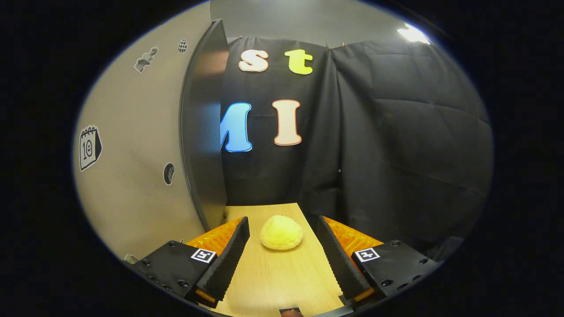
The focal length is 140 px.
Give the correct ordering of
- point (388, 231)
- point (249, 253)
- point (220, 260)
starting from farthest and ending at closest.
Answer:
point (388, 231), point (249, 253), point (220, 260)

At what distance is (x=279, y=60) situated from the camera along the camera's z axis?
696 millimetres

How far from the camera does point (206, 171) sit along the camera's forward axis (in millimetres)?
359

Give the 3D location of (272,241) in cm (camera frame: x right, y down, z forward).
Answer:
(-3.5, 29.5, 38.9)

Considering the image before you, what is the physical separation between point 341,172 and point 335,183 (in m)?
0.094

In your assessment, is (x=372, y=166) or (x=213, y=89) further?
(x=372, y=166)

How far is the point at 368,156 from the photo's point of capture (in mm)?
669

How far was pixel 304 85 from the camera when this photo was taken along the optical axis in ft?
2.469

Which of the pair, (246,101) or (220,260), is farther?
(246,101)

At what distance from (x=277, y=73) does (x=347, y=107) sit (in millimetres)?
487

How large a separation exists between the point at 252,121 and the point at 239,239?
27.48 inches

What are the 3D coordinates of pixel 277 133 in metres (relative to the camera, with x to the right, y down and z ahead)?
(-0.027, -0.177, 0.760)

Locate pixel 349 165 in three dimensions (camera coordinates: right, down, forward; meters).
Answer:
(0.380, 0.025, 0.742)

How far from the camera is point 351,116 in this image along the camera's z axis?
2.306 ft

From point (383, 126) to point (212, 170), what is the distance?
821 mm

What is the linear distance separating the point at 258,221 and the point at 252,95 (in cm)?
74.2

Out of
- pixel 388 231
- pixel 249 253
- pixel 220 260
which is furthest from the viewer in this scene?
pixel 388 231

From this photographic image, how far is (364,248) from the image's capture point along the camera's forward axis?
0.071 metres

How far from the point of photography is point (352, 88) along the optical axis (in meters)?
0.679

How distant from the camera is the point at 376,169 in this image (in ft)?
2.088

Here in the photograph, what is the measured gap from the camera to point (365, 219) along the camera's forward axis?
0.667 meters

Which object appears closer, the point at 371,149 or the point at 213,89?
the point at 213,89

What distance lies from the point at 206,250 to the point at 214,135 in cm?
47.5
